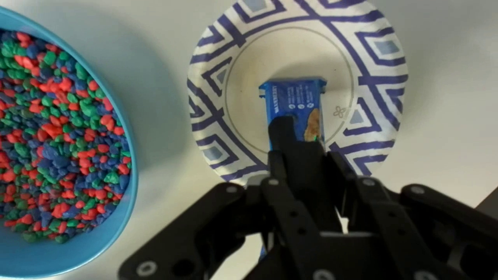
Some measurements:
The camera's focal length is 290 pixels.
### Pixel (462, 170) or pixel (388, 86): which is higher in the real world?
pixel (388, 86)

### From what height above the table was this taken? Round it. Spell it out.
nine inches

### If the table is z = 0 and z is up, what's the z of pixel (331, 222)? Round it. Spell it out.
four inches

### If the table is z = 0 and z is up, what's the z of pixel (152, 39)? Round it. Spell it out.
zero inches

